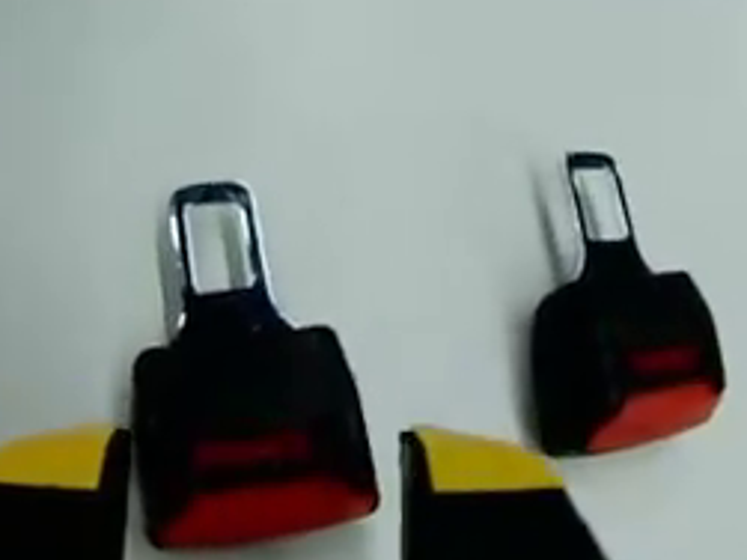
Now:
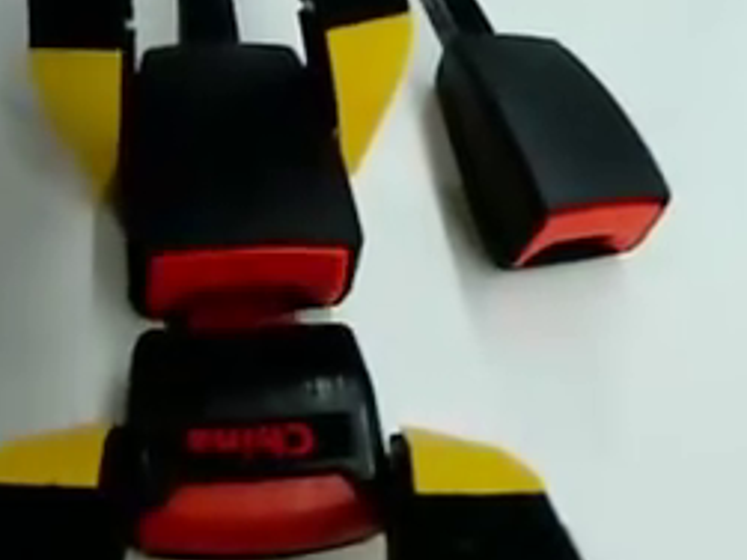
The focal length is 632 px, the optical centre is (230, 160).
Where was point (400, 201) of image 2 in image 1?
out of view
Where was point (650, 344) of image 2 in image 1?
out of view
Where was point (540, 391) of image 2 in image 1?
out of view
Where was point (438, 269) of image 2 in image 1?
out of view
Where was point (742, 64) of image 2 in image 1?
out of view
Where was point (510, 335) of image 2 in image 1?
out of view
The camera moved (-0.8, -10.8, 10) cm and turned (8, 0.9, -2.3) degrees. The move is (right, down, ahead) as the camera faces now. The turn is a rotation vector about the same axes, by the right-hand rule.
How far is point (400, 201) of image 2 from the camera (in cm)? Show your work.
In image 1: out of view, so can't triangulate
Depth by eye ≈ 17.1 cm
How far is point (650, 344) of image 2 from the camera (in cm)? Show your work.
In image 1: out of view, so can't triangulate
Depth by eye ≈ 14.4 cm
